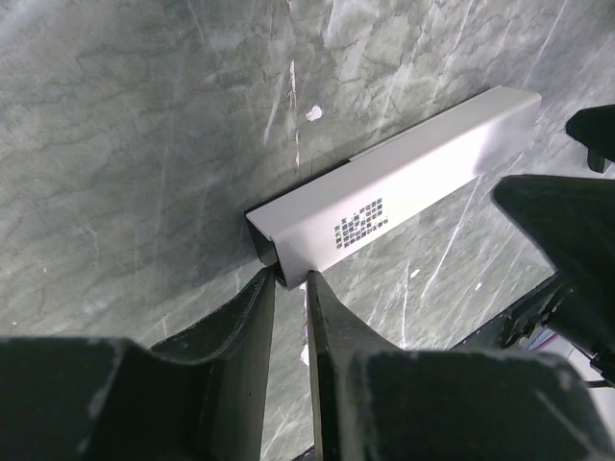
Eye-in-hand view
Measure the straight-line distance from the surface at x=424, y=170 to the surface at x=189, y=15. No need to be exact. 10 centimeters
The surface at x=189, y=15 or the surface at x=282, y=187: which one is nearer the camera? The surface at x=189, y=15
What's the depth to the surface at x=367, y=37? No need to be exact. 14 centimeters
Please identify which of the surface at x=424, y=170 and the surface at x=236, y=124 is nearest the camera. The surface at x=236, y=124
